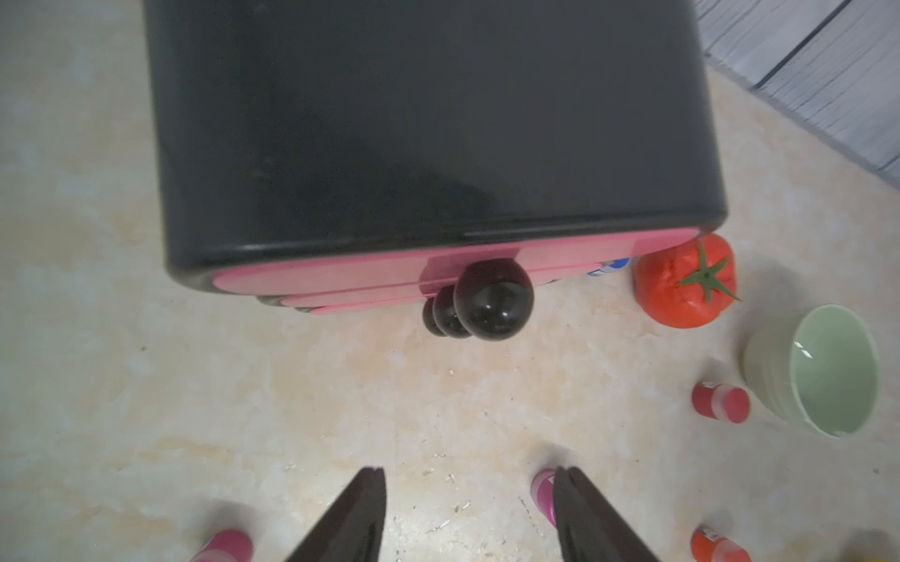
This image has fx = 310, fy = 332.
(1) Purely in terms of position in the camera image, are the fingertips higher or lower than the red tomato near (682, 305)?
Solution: The fingertips are lower in the camera image.
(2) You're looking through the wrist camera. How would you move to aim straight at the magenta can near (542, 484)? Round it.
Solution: 3 inches right and 6 inches down in the gripper's frame.
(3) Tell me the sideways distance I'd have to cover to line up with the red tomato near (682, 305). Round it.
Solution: My estimate is 7 inches right.
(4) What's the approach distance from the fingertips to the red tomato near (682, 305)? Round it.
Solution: Close to 6 inches.
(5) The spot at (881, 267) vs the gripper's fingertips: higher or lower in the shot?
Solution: In the shot, the spot at (881, 267) appears higher than the gripper's fingertips.
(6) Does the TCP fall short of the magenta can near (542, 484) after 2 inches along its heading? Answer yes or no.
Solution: yes
